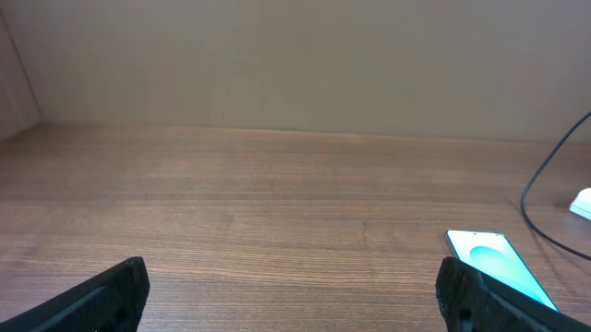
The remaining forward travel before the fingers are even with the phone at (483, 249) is 0.19 metres.
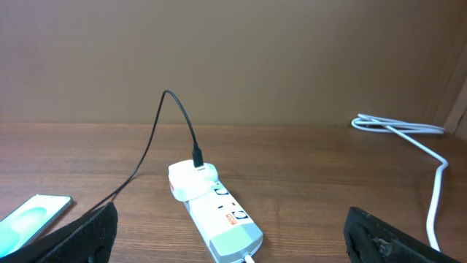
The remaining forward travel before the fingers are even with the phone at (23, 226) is 0.16 metres.
